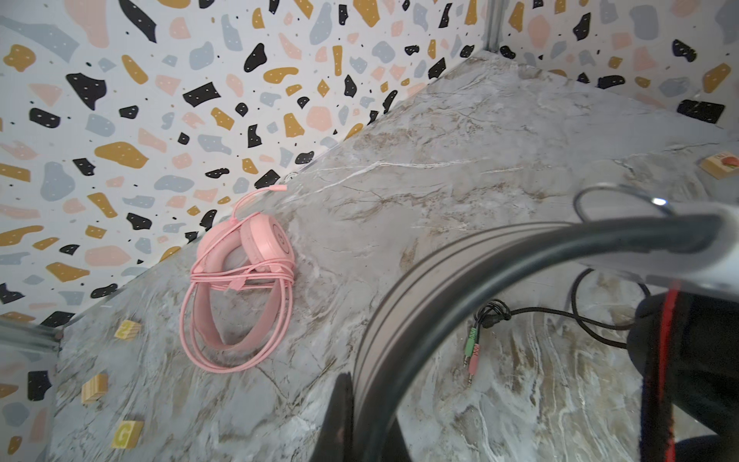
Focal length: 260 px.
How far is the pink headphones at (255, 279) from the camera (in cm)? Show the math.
Real size ≈ 15.5 cm
Edges: (190, 276), (293, 281)
Apparent size = sqrt((293 - 190)^2 + (281 - 276)^2) = 103 px
Depth = focal length * real size / apparent size = 260 * 15.5 / 103 = 39.1 cm
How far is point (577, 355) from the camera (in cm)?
30.0
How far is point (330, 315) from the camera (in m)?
0.397
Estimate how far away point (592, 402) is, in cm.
27.7
